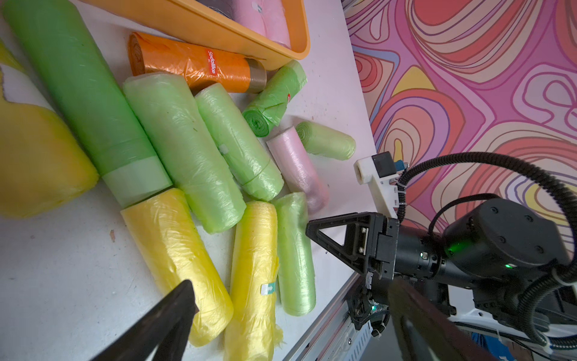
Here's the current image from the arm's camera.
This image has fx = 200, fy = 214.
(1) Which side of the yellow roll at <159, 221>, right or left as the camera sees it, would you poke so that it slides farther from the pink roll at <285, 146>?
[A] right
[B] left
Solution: A
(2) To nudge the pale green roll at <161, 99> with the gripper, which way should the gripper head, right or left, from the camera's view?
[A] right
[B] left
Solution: B
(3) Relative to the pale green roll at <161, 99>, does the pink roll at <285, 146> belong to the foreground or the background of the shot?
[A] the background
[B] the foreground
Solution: A
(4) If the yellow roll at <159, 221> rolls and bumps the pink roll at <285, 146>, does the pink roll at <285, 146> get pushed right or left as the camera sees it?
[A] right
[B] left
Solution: A
